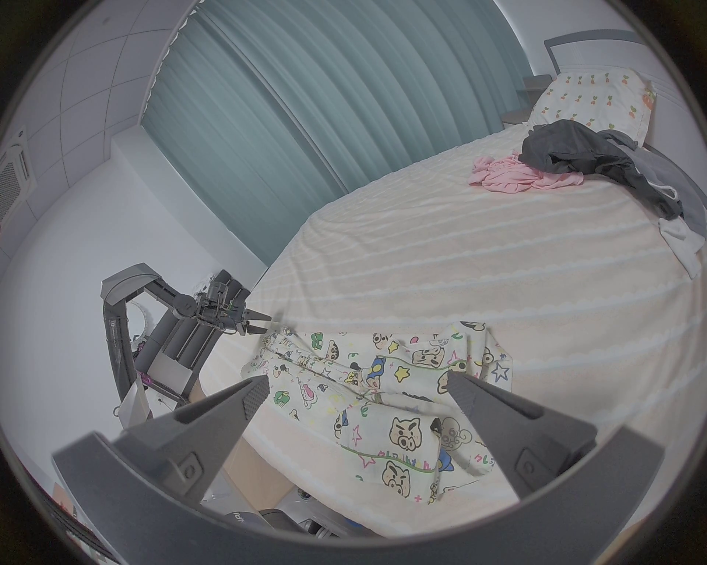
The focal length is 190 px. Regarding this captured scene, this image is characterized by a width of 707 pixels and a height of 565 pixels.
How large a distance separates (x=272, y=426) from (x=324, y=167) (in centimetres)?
166.3

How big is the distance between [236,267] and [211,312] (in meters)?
2.14

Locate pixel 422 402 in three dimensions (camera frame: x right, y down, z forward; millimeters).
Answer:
(95, 165, 227)

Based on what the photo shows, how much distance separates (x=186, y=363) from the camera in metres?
1.55

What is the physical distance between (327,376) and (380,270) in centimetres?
28.4

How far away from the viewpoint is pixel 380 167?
4.380ft

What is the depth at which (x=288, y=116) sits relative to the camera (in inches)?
44.99

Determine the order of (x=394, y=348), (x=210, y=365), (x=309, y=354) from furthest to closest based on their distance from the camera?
(x=210, y=365) > (x=309, y=354) > (x=394, y=348)

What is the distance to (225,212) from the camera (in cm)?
202.8

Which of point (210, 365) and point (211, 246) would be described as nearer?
point (210, 365)

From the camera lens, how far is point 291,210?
72.06 inches

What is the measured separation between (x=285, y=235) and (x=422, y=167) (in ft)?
5.55

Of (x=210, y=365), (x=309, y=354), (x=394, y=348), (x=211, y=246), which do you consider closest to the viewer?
(x=394, y=348)

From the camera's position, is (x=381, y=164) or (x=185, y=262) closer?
(x=381, y=164)

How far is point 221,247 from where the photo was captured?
2116 millimetres

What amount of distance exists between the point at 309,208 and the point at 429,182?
4.352 ft

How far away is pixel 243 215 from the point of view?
2005 mm

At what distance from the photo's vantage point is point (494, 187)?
0.42 m

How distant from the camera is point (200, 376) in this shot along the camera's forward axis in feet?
2.35

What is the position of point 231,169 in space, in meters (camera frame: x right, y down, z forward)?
(-1.262, -1.175, 1.584)

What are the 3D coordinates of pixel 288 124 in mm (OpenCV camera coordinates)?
(-508, -1261, 1194)

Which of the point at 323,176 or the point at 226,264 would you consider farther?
the point at 226,264

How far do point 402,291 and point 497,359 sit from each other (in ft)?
0.75
